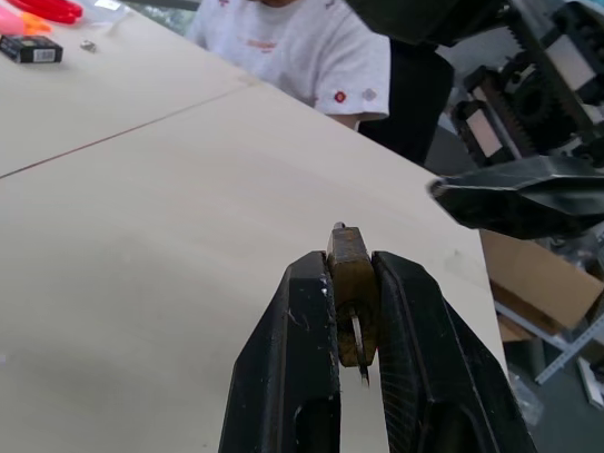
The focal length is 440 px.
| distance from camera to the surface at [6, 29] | 39 cm. |
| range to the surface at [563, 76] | 13 cm. |
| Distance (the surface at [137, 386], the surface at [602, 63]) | 21 cm. |
